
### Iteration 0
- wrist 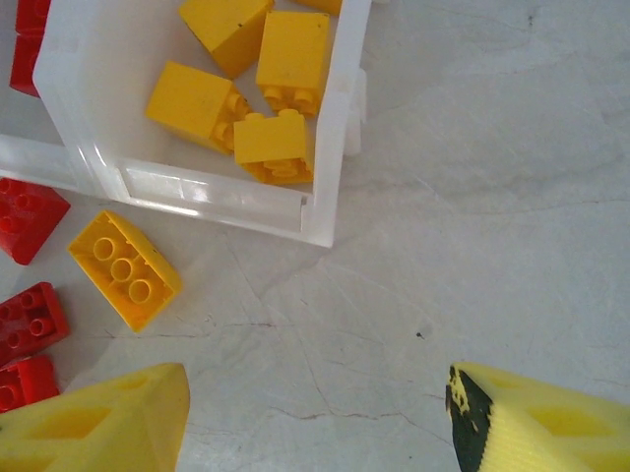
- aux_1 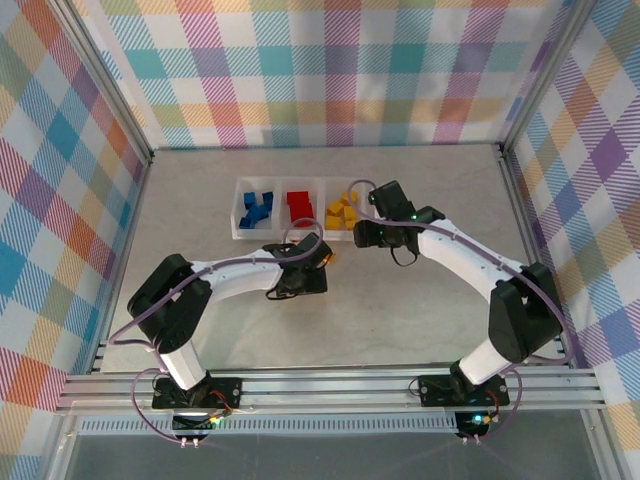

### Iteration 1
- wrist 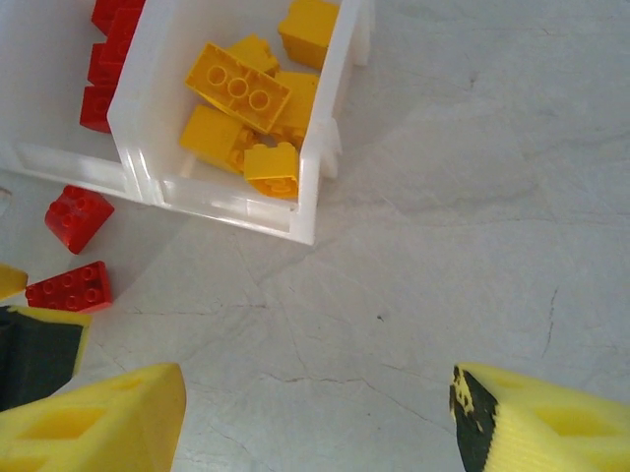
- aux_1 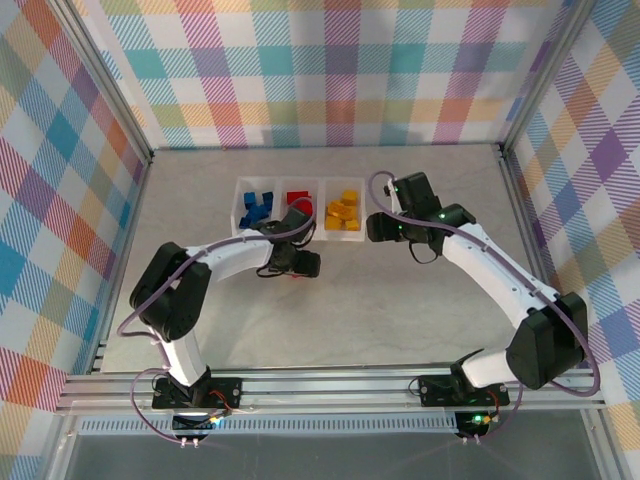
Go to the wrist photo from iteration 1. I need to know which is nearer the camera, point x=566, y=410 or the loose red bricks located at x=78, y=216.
point x=566, y=410
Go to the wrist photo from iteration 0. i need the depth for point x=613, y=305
about 7.4 in
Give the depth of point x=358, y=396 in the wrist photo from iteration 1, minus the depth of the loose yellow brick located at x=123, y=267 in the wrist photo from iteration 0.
1.7 in
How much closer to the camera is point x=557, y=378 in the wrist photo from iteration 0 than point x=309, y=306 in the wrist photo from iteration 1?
3.1 in
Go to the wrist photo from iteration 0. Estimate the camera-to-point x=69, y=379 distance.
about 9.0 in
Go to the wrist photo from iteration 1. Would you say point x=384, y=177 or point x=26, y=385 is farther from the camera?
point x=384, y=177
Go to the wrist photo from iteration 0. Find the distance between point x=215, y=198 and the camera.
about 7.2 in
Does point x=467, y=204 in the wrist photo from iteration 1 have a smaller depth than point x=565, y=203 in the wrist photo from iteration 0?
no
